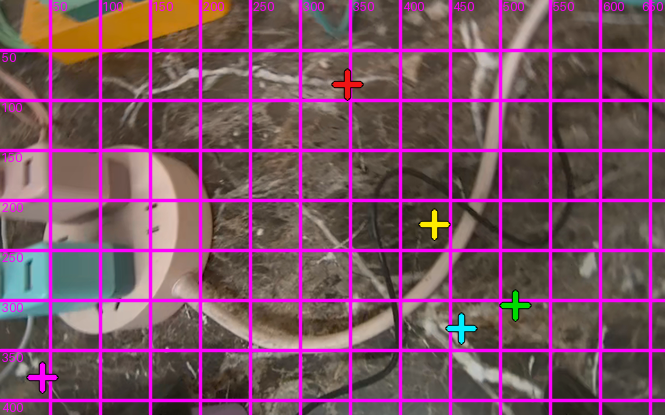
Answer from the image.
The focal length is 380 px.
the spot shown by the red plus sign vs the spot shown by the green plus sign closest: the spot shown by the green plus sign
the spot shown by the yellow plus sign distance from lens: 19.1 cm
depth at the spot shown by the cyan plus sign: 18.0 cm
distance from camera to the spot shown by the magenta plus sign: 27.5 cm
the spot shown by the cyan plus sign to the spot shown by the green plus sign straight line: 2.7 cm
